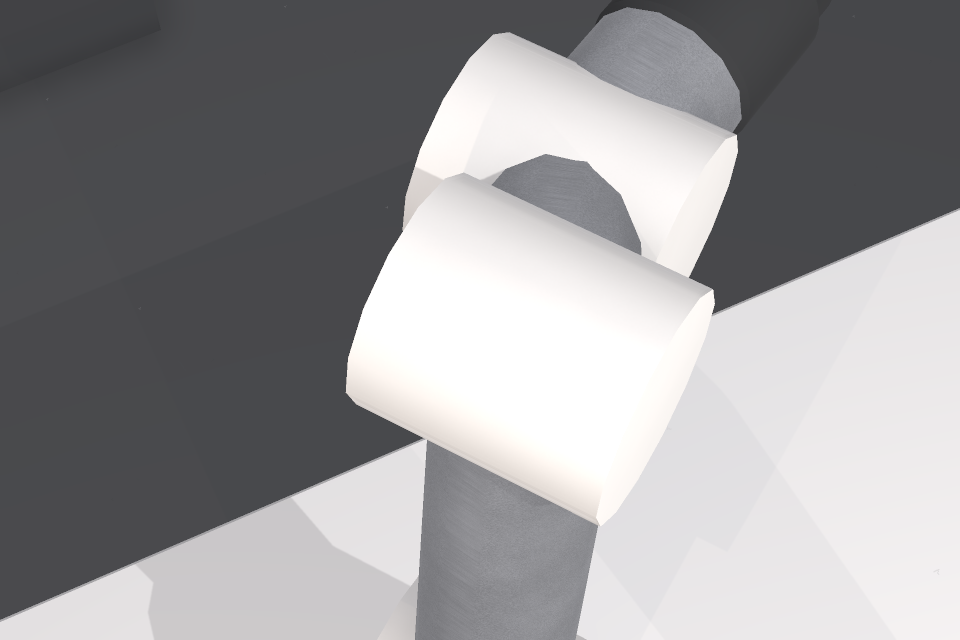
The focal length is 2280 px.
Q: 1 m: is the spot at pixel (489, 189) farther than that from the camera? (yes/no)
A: No
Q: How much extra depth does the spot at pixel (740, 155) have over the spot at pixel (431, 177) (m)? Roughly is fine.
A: 1.3 m
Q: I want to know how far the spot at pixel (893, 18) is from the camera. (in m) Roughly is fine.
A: 2.2 m
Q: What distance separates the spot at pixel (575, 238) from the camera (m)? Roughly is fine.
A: 0.8 m
